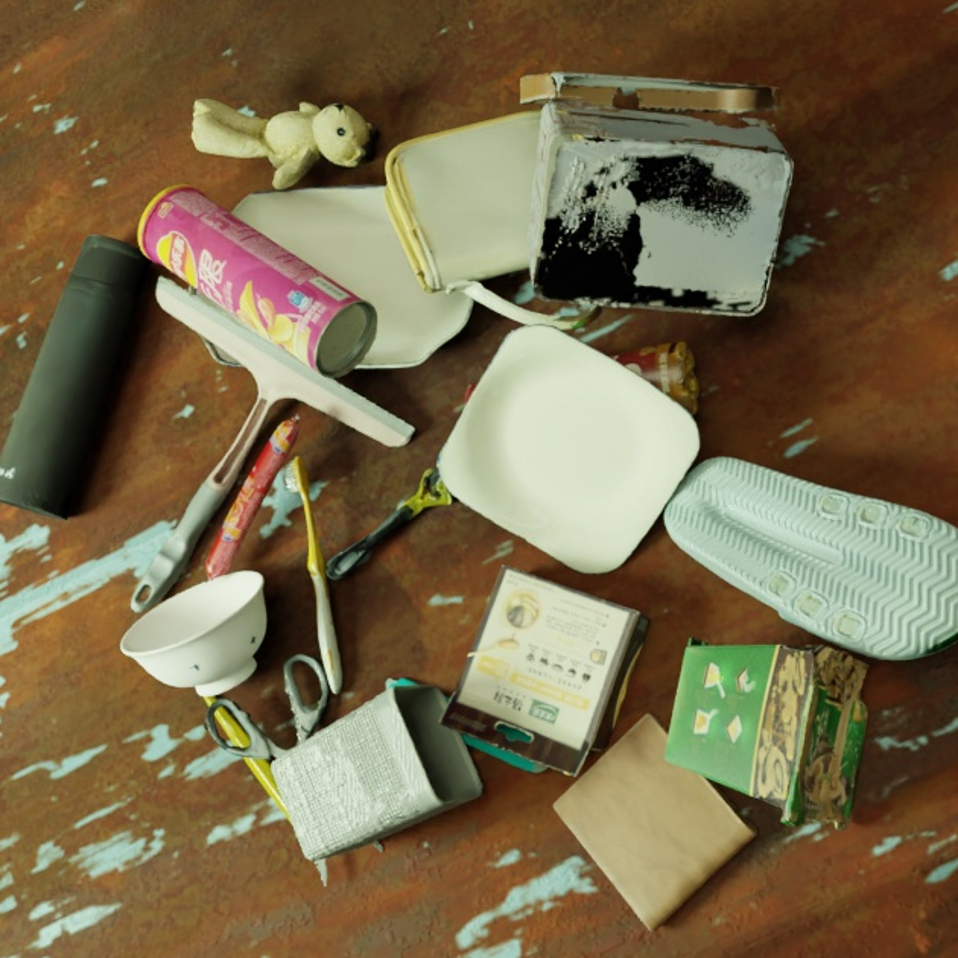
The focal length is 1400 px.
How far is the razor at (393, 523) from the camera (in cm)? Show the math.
Opposite edges: (330, 579), (441, 477)
Actual size parallel to the image plane ≈ 11.9 cm
Apparent size = √((441 - 330)² + (579 - 477)²) = 151 px
Distance from the camera = focal length × actual size / apparent size = 1400 × 11.9 / 151 = 110.3 cm
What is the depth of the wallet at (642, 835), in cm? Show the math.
Opposite edges: (596, 760), (705, 883)
Actual size parallel to the image plane ≈ 11.6 cm
Apparent size = √((705 - 596)² + (883 - 760)²) = 164 px
Distance from the camera = focal length × actual size / apparent size = 1400 × 11.6 / 164 = 99.0 cm
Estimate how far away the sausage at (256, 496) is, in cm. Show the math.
Opposite edges: (295, 415), (208, 579)
Actual size parallel to the image plane ≈ 14.9 cm
Apparent size = √((295 - 208)² + (579 - 415)²) = 186 px
Distance from the camera = focal length × actual size / apparent size = 1400 × 14.9 / 186 = 112.2 cm
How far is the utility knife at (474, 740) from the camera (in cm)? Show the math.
Opposite edges: (389, 679), (532, 773)
Actual size parallel to the image plane ≈ 12.8 cm
Apparent size = √((532 - 389)² + (773 - 679)²) = 171 px
Distance from the camera = focal length × actual size / apparent size = 1400 × 12.8 / 171 = 104.8 cm
